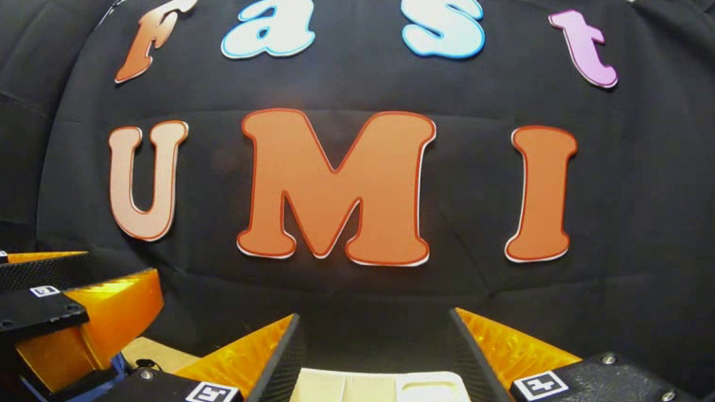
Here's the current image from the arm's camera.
Question: What is the depth value of pixel [341, 95]?
Answer: around 55.8 cm

Question: i need the depth for pixel [266, 98]
Answer: around 56.7 cm

Question: Depth reading at pixel [563, 213]?
Answer: around 51.0 cm

